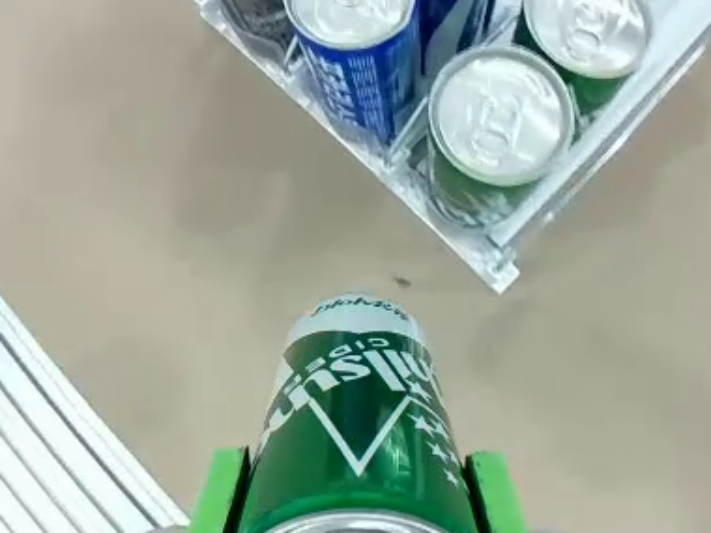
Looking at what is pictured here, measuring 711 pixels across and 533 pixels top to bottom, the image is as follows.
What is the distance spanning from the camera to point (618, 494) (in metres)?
0.348

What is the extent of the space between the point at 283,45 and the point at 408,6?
133 mm

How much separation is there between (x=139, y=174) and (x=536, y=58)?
10.06 inches

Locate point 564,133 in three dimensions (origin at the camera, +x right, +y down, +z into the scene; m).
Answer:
(0.074, -0.048, 0.230)

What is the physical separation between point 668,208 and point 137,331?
320 mm

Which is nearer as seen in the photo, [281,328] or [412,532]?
[412,532]

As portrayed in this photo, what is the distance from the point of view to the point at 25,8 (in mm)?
417

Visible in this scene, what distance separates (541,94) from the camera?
233 millimetres

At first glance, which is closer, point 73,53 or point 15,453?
point 73,53

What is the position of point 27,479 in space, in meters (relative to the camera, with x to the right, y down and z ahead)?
(-0.285, 0.183, 0.516)

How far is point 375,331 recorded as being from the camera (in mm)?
173

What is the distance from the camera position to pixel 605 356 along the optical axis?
35.7 centimetres

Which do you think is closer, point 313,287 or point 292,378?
point 292,378

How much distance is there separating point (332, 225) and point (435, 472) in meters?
0.271

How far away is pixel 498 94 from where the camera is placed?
0.234 m

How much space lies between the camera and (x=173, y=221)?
0.389m

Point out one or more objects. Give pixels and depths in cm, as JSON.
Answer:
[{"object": "dispenser", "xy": [496, 262], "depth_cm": 35.5}]

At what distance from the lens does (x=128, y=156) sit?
0.396 meters
